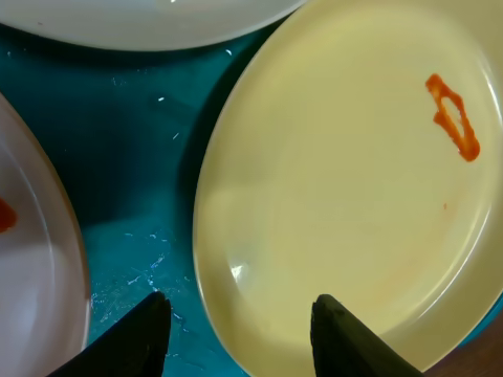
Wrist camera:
Along where the gripper points, the separation between its tips and the pale yellow-green round plate at pixel (355, 199) is 6.6 centimetres.
In my own camera frame, to point at the large turquoise plastic tray at pixel (136, 125) I have to go up.
To center the pale yellow-green round plate at pixel (355, 199) on the tool axis, the gripper moves 5.3 centimetres right and 0.0 centimetres up.
The left/right displacement of the large turquoise plastic tray at pixel (136, 125) relative to the tool tip is 3.5 centimetres left.
